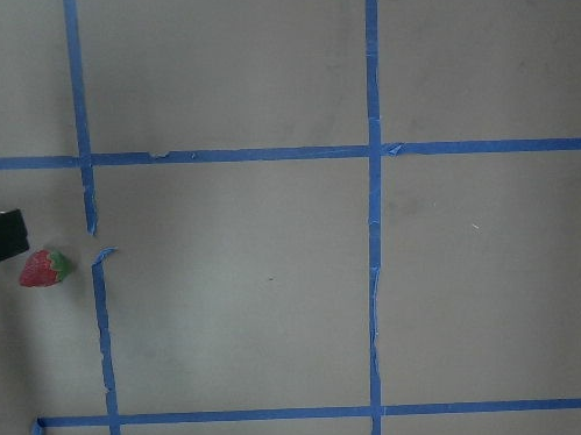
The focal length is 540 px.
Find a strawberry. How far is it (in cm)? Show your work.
Pixel: (45, 268)
Edges: (44, 250), (45, 285)
Apparent size = sqrt((45 - 44)^2 + (285 - 250)^2) = 35 px
Real size: about 2.9 cm
Distance from the camera = focal length * real size / apparent size = 540 * 2.9 / 35 = 44.7 cm
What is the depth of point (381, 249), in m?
0.476
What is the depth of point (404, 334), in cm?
49.4
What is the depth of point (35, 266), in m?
0.445
